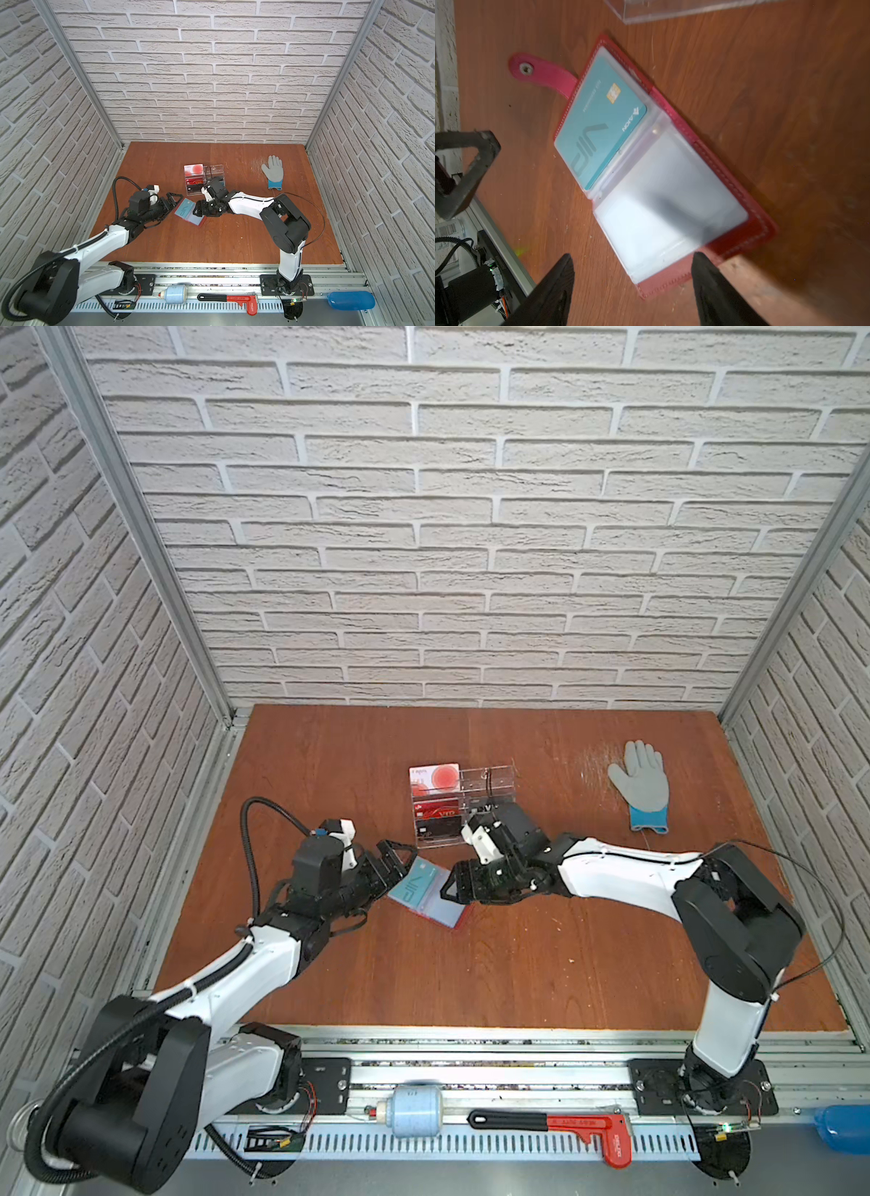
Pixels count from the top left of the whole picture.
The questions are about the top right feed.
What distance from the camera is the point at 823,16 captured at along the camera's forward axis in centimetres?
8.0

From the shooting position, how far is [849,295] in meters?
0.089

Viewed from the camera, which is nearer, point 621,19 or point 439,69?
point 621,19

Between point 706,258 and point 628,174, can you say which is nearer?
point 706,258

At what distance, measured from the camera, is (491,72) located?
0.238 m

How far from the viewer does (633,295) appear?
0.155 meters

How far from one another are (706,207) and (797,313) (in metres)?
0.061

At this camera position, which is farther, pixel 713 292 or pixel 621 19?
pixel 621 19

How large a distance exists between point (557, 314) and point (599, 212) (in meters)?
0.077

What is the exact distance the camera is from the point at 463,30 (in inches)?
10.73

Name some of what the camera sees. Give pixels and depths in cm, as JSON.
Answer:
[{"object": "teal credit card", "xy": [603, 132], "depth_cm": 13.3}, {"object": "card holder", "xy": [757, 225], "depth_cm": 10.0}]

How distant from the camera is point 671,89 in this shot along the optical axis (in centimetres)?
11.4

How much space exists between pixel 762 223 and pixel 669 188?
0.050 m

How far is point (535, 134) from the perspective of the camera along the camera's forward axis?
0.653 ft

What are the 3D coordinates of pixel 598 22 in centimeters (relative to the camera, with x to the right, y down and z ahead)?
(-4.1, -10.0, 13.4)

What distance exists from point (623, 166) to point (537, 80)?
0.097 m

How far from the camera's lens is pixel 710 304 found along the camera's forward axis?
0.083 meters

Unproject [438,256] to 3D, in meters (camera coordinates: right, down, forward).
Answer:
(-0.609, 0.251, 0.463)
